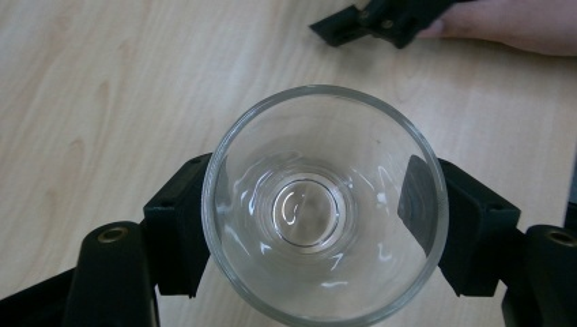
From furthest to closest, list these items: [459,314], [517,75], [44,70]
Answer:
[44,70] > [517,75] > [459,314]

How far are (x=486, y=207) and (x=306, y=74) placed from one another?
179mm

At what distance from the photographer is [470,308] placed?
7.53 inches

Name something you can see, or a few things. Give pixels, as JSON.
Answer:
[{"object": "clear drinking glass", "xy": [320, 205]}]

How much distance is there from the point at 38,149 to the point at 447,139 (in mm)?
308

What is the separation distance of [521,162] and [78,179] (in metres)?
0.323

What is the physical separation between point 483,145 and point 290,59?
0.156m

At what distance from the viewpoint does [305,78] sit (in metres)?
0.227

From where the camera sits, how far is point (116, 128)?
22.6 centimetres

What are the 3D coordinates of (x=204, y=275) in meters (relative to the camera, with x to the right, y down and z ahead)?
(-0.058, 0.077, 0.203)

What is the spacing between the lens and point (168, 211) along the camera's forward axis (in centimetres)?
7.1

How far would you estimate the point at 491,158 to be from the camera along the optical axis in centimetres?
20.8

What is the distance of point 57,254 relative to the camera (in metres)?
0.210

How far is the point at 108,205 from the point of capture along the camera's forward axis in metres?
0.215

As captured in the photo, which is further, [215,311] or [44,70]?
[44,70]

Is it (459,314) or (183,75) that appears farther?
(183,75)

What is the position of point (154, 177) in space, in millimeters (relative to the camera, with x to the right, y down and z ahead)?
(-99, 10, 217)

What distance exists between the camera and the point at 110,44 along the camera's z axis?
0.788ft
